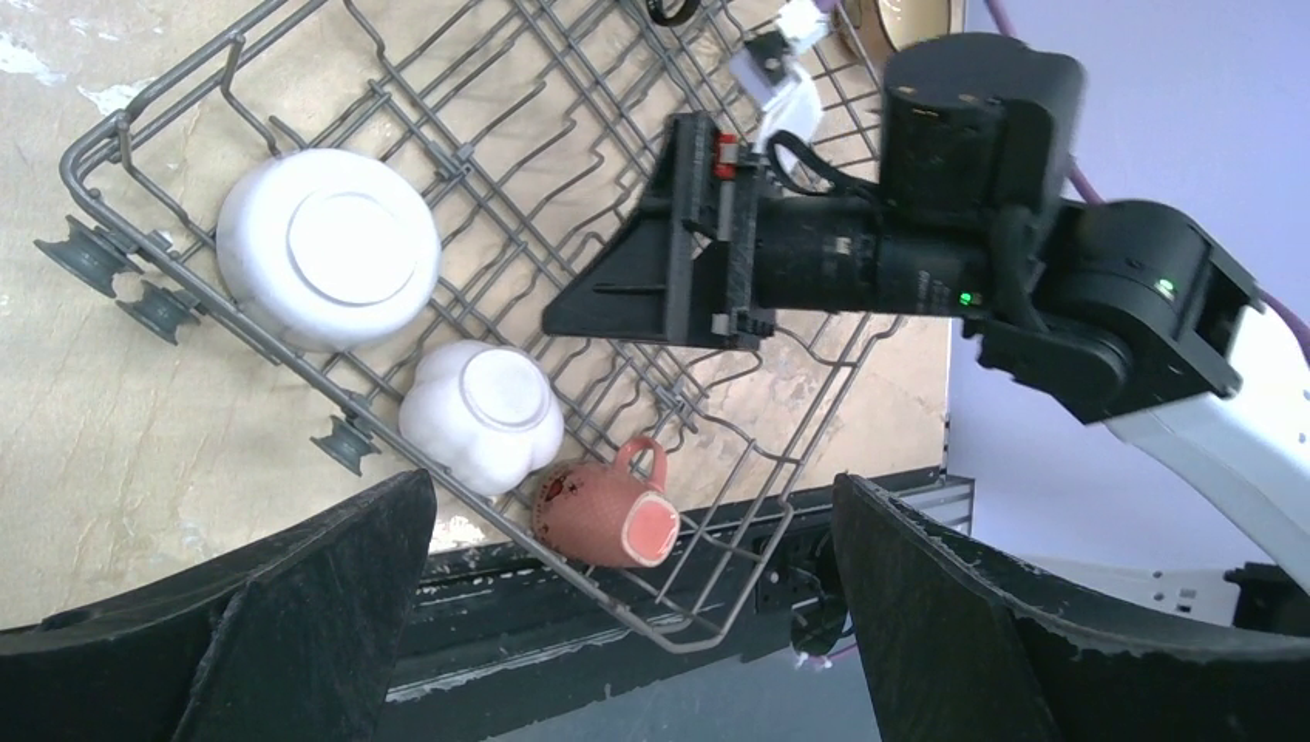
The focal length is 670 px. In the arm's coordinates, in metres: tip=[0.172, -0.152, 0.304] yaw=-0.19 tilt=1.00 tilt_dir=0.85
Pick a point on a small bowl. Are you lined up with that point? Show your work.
Small bowl: pixel (329, 243)
Going straight down, the gripper lands at: (369, 414)
Offset right in the picture ≈ -0.012 m
Offset up in the picture ≈ 0.081 m
Picture right, in the arm's axes = (cos(yaw), sin(yaw)) = (cos(-0.19), sin(-0.19)) = (0.982, -0.189)
Picture up, in the arm's axes = (-sin(yaw), cos(yaw)) = (0.189, 0.982)
Move = offset right × picture right + offset up × picture up = -0.012 × (0.982, -0.189) + 0.081 × (0.189, 0.982) = (0.004, 0.082) m
Goal = tip + move = (0.172, -0.152) + (0.004, 0.082) = (0.176, -0.070) m
Distance to move = √(0.004² + 0.082²) = 0.082 m
Lined up (within 0.02 m)? 0.082 ≥ 0.02, so no
